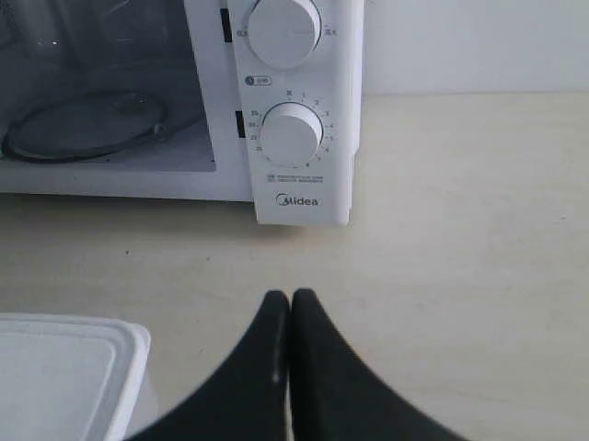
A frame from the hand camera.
i need the depth for the dial panel at <293, 136>
Write numbers in words.
Answer: Thirty-two centimetres
What's the distance to pixel <253, 196> from the camera position? Write numbers in words.
Answer: Thirty-eight centimetres
Give the depth of pixel <445, 364> relative to the camera. Write numbers in words.
Answer: Thirty centimetres
Pixel <565, 150> vs pixel <46, 289>, which is nearer the lens?
Answer: Pixel <46, 289>
How far are pixel <28, 204> and pixel <452, 160> from each other? Write numbers in words.
Answer: Forty-six centimetres
How far back from the lens is pixel <541, 121>? Write numbers in words.
Answer: Fifty-six centimetres
Does the gap between the lens and pixel <28, 204> exceed 23 centimetres? Answer yes or no.
Answer: Yes
What's the depth of pixel <452, 160> in this frame? Write numbers in words.
Answer: Fifty centimetres
